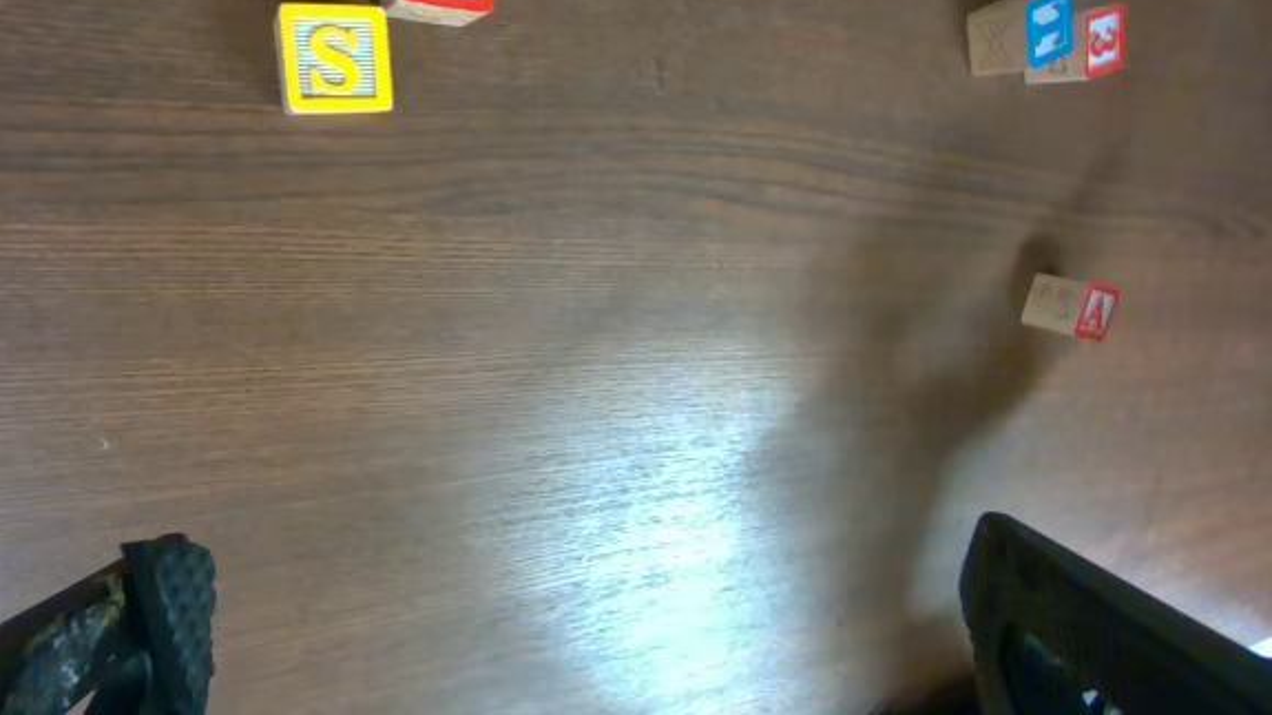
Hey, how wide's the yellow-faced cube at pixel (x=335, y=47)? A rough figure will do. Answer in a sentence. The span of the yellow-faced cube at pixel (x=335, y=47) from edge to edge is 3 cm.
